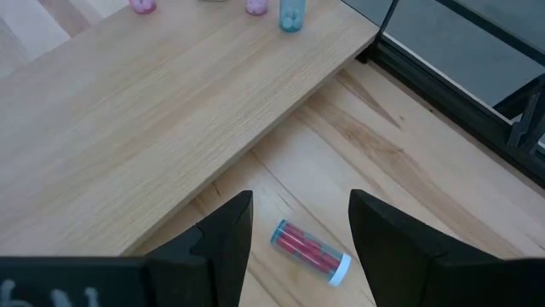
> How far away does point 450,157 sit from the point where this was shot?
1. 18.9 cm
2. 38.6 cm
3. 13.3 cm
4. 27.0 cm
4.
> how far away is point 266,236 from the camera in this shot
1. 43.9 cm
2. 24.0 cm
2.
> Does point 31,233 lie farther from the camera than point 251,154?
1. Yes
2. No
2.
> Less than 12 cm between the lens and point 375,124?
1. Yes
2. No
2.
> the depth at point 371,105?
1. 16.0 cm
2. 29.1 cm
2.
